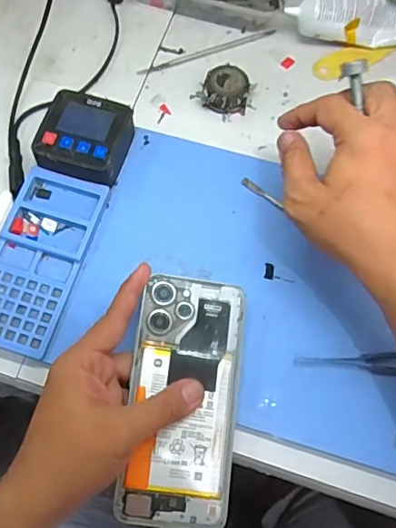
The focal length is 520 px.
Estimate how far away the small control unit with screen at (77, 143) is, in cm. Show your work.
Opposite edges: (40, 124), (129, 150)
Real size ≈ 7.9 cm
Apparent size = √((129 - 40)² + (150 - 124)²) = 93 px
Distance = focal length × real size / apparent size = 520 × 7.9 / 93 = 44.2 cm
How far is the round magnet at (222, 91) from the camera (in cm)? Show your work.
Opposite edges: (205, 77), (248, 103)
Real size ≈ 4.6 cm
Apparent size = √((248 - 205)² + (103 - 77)²) = 50 px
Distance = focal length × real size / apparent size = 520 × 4.6 / 50 = 47.8 cm
